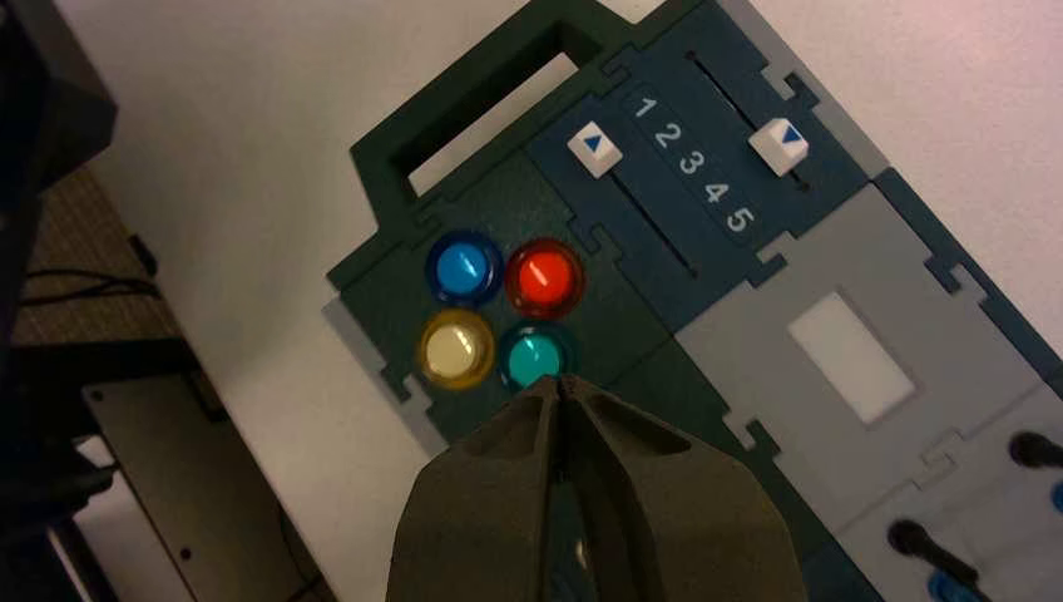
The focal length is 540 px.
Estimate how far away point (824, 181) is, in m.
0.212
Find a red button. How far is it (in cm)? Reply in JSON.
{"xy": [545, 280], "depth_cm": 21.3}
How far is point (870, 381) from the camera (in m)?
0.209
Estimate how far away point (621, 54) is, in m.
0.221
